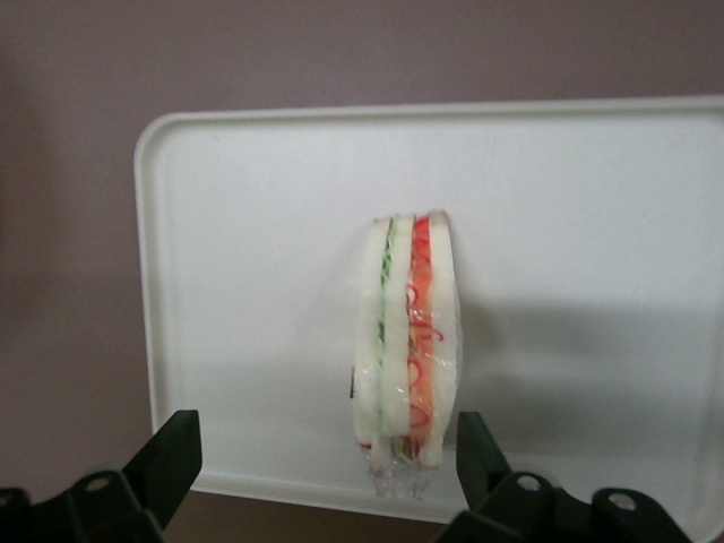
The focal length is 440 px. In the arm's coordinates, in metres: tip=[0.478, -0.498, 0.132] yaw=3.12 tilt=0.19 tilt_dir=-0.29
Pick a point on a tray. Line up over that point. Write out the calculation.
Tray: pixel (584, 206)
Going straight down, the gripper lands at: (354, 379)
Error right in the picture ~ 0.121 m
Error up in the picture ~ 0.081 m
Picture right, in the arm's axes = (cos(yaw), sin(yaw)) = (cos(3.12), sin(3.12)) = (-1.000, 0.022)
Picture up, in the arm's axes = (-sin(yaw), cos(yaw)) = (-0.022, -1.000)
Move = error right * picture right + error up * picture up = 0.121 * (-1.000, 0.022) + 0.081 * (-0.022, -1.000) = (-0.123, -0.078) m
Goal = tip + move = (0.478, -0.498) + (-0.123, -0.078) = (0.355, -0.576) m
Distance to move = sqrt((-0.123)**2 + (-0.078)**2) = 0.146 m
Lined up before moving (within 0.02 m)? 0.146 >= 0.02, so no
